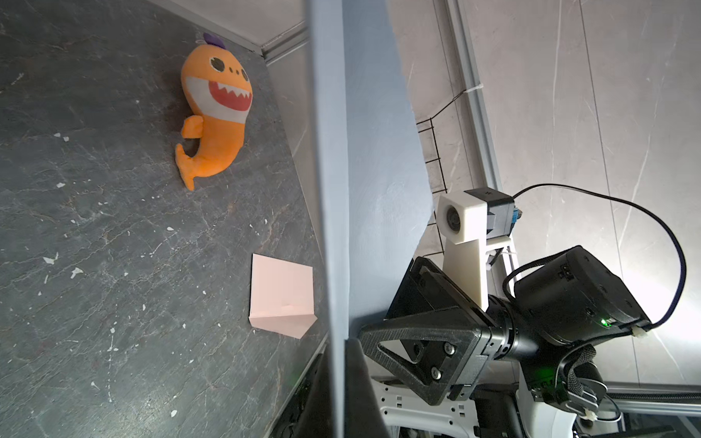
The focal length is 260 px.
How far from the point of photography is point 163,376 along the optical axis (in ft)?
1.087

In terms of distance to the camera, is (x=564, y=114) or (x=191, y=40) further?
(x=564, y=114)

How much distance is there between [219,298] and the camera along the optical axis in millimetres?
426

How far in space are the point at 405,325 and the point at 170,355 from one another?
33.8 centimetres

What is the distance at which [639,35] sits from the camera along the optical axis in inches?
19.78

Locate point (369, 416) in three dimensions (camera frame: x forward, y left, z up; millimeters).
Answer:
(64, -4, -44)

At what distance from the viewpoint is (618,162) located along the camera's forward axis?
558 millimetres

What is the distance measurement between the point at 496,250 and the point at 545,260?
0.252 ft

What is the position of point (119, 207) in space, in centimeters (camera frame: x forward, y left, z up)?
(31.8, 29.3, 1.4)

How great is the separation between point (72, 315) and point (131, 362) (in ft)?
0.266

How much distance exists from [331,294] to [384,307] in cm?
10.9

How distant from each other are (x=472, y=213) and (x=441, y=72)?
56.2 centimetres

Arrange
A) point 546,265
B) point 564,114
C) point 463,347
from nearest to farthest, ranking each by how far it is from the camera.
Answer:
point 463,347
point 546,265
point 564,114

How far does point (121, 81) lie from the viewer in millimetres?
346

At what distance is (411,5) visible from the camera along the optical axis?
1.997ft

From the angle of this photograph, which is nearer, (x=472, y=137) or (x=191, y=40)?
(x=191, y=40)

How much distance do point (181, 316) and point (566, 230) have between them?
79.1cm

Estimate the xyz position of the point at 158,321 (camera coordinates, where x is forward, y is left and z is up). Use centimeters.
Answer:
(33.8, 25.4, -12.6)

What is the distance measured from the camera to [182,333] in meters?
0.363

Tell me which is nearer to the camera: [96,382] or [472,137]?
[96,382]

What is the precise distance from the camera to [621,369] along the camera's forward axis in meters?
0.643

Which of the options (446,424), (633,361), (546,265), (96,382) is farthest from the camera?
(633,361)

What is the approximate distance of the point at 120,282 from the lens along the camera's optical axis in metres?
0.306
